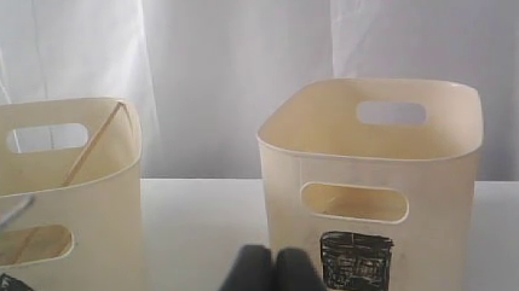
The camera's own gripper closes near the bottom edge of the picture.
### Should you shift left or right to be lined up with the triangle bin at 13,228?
left

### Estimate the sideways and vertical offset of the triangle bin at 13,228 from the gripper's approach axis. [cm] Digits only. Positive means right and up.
[-16.4, -12.3]

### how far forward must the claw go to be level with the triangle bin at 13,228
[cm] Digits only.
24.1

